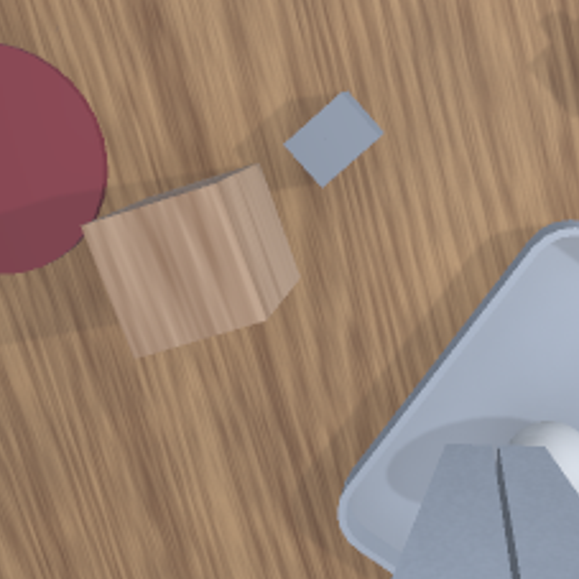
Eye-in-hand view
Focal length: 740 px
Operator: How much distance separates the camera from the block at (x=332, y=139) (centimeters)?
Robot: 29.6 cm, roughly.
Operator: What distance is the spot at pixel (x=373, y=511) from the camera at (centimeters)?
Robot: Maybe 35.6 cm.
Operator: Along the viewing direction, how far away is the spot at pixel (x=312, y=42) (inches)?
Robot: About 11.8 in from the camera.
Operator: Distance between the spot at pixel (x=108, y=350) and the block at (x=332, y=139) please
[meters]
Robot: Close to 0.147 m.
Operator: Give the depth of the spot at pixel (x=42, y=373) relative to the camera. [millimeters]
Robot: I'd estimate 378 mm.
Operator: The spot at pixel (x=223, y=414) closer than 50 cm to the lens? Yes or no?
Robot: Yes.
